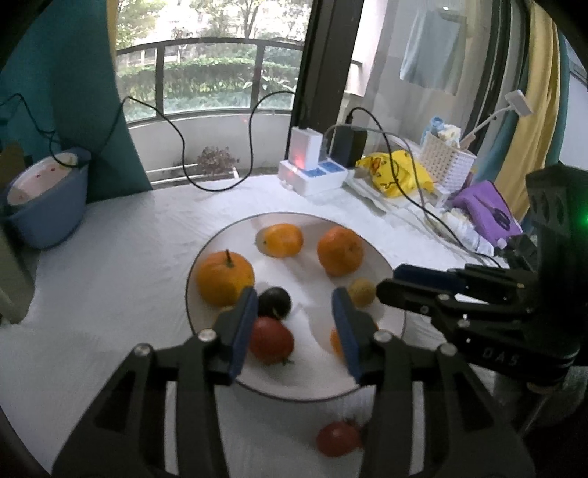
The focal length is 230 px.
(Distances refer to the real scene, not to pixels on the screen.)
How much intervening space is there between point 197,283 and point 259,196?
17.6 cm

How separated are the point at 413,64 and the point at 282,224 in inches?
61.24

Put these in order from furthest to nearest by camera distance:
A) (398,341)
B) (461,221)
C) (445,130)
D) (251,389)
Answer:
1. (445,130)
2. (461,221)
3. (251,389)
4. (398,341)

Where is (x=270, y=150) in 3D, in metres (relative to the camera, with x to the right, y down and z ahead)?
(-0.185, -0.738, 1.822)

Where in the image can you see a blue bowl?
(44, 198)

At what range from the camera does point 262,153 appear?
1.809 meters

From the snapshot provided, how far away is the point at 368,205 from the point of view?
0.322 metres

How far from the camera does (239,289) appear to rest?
0.153 m

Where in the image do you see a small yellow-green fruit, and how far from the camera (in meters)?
(362, 292), 0.177 meters

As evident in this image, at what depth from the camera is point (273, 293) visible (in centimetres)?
15.6

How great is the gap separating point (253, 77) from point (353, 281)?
1.897 m

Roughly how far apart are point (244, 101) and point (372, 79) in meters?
1.149

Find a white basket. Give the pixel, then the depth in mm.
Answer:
(446, 161), 342 mm

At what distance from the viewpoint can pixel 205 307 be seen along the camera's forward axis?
15.0 centimetres

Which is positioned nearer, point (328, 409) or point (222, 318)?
point (222, 318)

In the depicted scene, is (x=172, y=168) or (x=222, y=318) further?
(x=172, y=168)

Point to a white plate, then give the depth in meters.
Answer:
[304,382], 0.128 meters

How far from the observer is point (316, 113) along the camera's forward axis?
0.366 meters

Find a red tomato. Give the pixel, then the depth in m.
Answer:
(271, 345), 0.130 m

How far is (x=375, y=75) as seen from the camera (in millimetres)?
1538

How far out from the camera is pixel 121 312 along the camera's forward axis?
142 mm

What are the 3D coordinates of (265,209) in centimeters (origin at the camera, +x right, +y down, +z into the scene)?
(-3.3, -3.5, 28.3)

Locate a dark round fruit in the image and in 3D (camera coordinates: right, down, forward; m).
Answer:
(275,302), at (-0.012, 0.045, 0.153)
